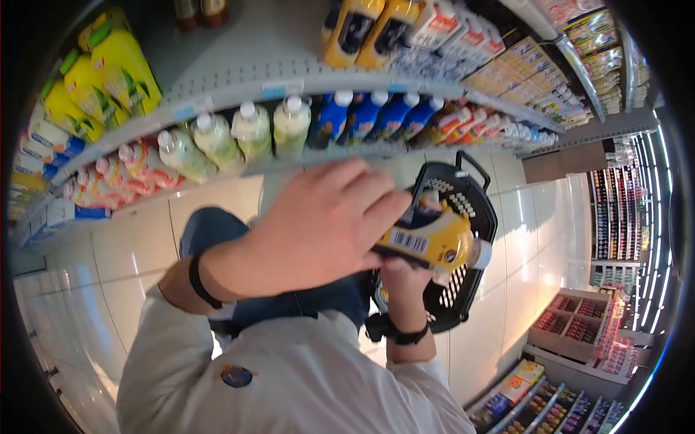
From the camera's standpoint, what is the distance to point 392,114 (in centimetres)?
56.1

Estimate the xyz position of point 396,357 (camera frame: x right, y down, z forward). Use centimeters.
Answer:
(9.0, 24.5, 35.2)

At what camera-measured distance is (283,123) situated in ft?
1.41

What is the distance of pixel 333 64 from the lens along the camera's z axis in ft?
1.14

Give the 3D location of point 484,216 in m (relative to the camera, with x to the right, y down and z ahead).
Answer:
(0.473, -0.031, 0.665)

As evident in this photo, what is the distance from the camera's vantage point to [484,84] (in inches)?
17.58

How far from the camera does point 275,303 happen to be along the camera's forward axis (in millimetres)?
468

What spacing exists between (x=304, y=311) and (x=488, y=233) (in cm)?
63.8

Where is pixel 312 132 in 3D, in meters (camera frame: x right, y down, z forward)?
(-0.100, -0.265, 0.590)

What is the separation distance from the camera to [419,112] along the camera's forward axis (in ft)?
1.85

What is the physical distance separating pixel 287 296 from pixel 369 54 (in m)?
0.55

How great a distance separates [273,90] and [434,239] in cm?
37.4

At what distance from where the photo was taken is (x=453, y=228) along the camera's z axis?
0.19m

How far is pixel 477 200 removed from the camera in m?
0.67

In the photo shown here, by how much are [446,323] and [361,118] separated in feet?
2.21

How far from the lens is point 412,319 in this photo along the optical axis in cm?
29.7

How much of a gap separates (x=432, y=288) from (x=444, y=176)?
40.0cm
